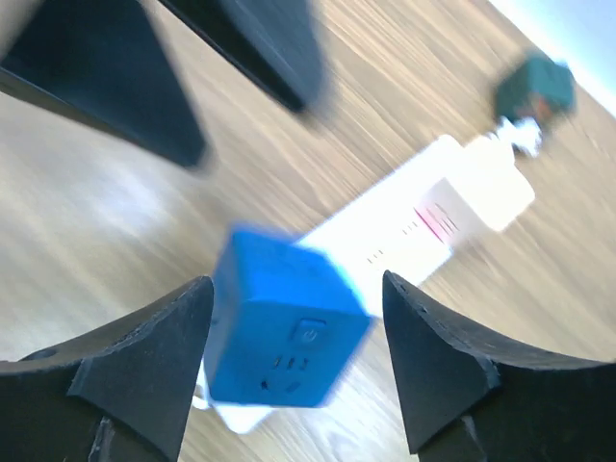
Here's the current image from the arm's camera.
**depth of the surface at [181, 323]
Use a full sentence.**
The distance between the lens and the surface at [181, 323] is 0.115 m.

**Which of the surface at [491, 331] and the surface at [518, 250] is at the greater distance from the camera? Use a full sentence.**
Between the surface at [491, 331] and the surface at [518, 250], the greater distance from the camera belongs to the surface at [518, 250].

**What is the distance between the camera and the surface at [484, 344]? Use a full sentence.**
From the lens, the surface at [484, 344] is about 0.079 m away.

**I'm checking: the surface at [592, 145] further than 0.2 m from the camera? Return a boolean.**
True

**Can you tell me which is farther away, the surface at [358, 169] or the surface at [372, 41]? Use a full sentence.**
Checking the surface at [358, 169] against the surface at [372, 41], the farther from the camera turns out to be the surface at [372, 41].

